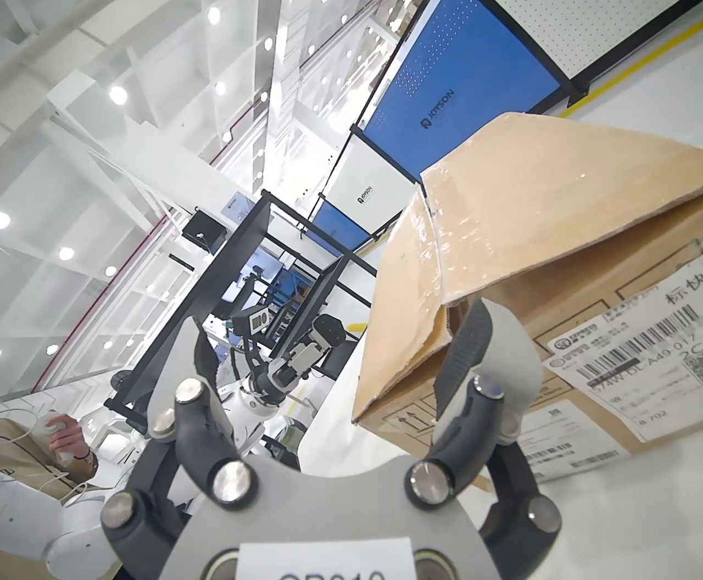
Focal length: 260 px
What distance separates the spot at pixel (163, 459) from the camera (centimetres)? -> 7.6 cm
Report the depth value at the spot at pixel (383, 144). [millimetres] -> 2645 mm
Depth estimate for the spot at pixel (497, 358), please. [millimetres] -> 80 mm
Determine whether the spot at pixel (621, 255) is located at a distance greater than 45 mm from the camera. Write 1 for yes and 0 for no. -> 1
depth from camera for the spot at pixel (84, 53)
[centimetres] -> 224.2 cm
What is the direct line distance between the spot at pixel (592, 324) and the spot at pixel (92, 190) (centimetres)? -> 575.4 cm
